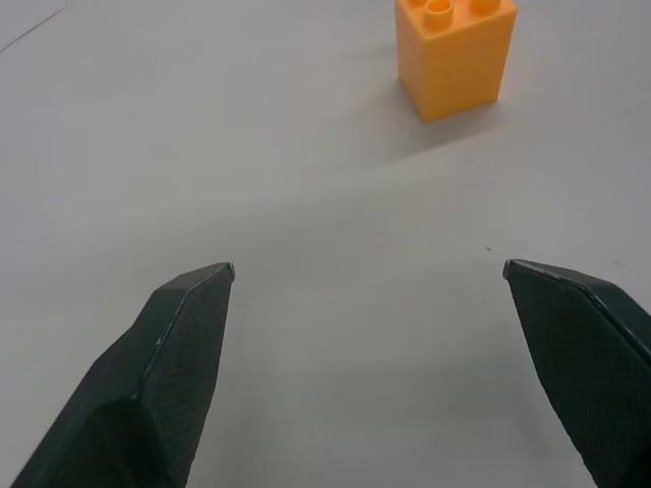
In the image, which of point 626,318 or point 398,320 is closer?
point 626,318

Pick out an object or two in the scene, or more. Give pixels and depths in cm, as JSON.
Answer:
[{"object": "yellow-orange cube", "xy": [456, 53], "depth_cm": 13.0}]

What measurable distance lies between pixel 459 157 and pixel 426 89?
0.027m

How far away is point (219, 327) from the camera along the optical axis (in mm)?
88

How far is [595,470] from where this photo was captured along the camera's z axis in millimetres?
68

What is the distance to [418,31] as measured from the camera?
0.128m

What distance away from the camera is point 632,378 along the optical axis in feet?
0.197

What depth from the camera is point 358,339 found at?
0.358 ft

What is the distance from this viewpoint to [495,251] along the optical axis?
11.4 cm

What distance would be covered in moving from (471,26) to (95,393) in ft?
0.449

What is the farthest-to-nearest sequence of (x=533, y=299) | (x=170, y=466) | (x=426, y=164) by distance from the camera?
(x=426, y=164) > (x=533, y=299) > (x=170, y=466)

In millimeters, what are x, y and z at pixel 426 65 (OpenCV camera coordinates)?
(34, -60, 133)

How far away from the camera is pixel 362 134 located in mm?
154

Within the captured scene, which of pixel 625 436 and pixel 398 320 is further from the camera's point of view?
pixel 398 320

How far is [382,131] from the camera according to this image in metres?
0.153

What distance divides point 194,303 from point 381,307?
2.23 inches

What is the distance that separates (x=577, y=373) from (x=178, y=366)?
0.070 meters

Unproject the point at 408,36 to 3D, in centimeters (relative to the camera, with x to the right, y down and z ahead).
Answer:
(2.9, -7.3, 13.7)
